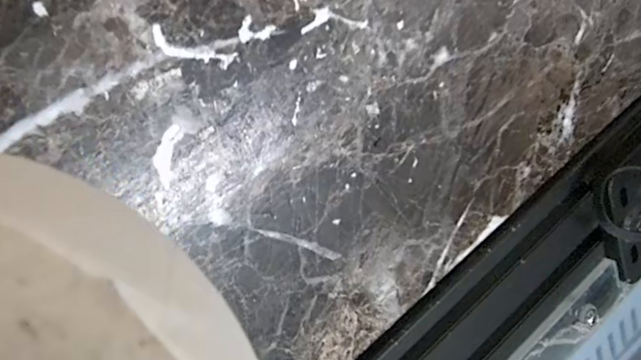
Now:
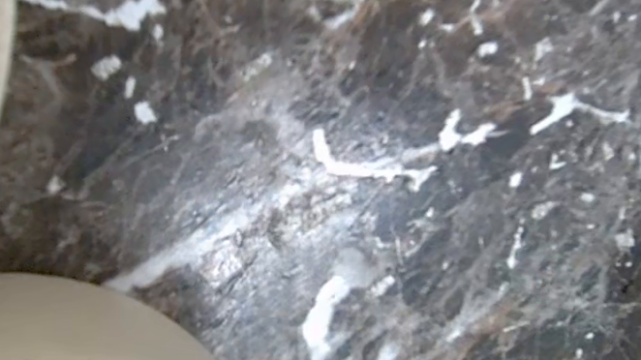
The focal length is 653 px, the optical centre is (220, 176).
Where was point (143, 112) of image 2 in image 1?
[38, 9]
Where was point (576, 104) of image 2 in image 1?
[331, 14]
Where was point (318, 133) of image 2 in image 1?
[156, 27]
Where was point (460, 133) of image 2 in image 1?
[252, 31]
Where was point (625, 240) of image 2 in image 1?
[373, 109]
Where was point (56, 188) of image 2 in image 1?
out of view
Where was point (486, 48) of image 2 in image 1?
out of view
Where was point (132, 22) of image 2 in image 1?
out of view
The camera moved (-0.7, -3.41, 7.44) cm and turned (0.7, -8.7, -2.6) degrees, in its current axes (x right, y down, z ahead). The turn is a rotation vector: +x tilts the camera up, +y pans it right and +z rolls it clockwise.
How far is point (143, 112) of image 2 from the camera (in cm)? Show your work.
In image 1: (38, 9)
Lens distortion: small, but non-square pixels can throw off triangulation
Depth ≈ 12.2 cm
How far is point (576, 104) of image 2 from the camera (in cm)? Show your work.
In image 1: (331, 14)
Lens distortion: small, but non-square pixels can throw off triangulation
Depth ≈ 15.9 cm
